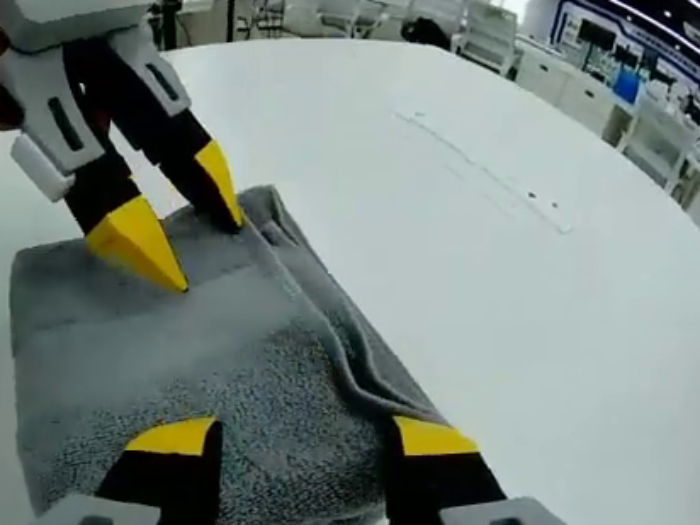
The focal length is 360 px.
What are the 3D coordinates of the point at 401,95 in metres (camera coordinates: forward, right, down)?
(0.526, 0.090, -0.262)

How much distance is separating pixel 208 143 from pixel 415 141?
289mm

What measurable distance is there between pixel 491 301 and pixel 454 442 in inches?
6.80

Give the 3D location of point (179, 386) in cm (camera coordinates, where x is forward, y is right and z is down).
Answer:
(12.7, -6.7, 5.1)

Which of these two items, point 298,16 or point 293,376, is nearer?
point 293,376

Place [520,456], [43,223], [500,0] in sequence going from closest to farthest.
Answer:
[520,456]
[43,223]
[500,0]

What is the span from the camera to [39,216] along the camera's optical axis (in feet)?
0.714

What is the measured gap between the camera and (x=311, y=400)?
13.2 centimetres

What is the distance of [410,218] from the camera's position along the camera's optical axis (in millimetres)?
296

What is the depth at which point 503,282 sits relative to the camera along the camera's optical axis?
0.860ft

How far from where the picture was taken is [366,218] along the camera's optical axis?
28.4cm

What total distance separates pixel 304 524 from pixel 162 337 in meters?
0.101

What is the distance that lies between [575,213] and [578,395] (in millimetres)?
256

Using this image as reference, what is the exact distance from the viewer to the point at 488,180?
374mm

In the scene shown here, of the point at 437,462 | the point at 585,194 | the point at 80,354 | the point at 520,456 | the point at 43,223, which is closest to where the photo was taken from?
the point at 437,462

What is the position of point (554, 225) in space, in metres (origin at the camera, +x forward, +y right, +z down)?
(0.343, 0.224, -0.039)

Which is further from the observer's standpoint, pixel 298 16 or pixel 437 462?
pixel 298 16

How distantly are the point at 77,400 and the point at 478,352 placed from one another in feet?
0.717

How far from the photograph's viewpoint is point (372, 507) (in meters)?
0.109

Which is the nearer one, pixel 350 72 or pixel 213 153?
pixel 213 153

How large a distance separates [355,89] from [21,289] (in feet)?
1.672

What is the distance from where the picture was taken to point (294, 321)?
0.159 m

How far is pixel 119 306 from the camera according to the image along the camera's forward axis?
5.85 inches
